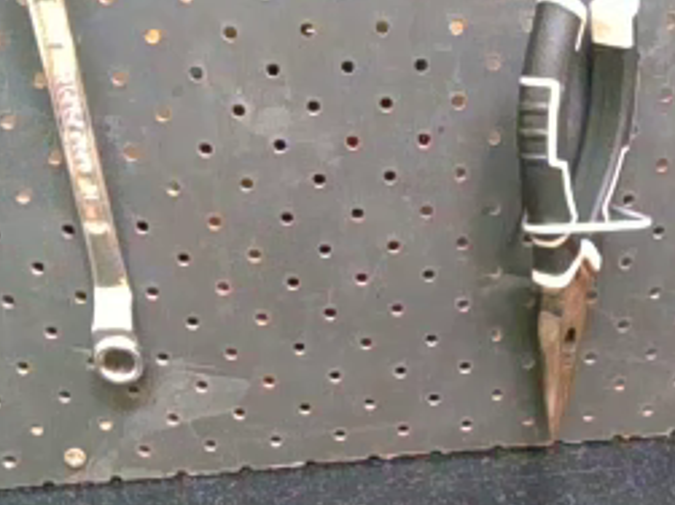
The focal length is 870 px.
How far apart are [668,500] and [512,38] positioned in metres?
0.185

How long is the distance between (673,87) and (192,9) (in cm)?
17.3

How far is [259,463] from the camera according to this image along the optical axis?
357 mm

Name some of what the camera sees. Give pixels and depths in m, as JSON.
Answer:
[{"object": "wrench", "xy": [73, 114], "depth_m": 0.310}]

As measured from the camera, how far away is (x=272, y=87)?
0.317 meters

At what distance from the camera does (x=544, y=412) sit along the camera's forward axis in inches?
13.90

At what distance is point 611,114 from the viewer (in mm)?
312

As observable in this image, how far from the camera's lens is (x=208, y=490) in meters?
0.350

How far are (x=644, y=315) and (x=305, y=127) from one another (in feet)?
0.502

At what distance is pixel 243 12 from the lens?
311 mm

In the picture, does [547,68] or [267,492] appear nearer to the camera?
[547,68]

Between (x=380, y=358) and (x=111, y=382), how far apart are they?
0.104 m

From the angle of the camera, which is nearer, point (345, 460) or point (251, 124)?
point (251, 124)

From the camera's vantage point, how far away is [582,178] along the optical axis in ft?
1.059

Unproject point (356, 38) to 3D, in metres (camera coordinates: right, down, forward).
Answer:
(0.008, -0.073, 0.313)

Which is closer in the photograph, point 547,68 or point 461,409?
point 547,68

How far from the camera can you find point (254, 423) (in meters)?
0.353

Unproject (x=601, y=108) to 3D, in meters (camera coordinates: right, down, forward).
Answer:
(0.096, -0.052, 0.312)
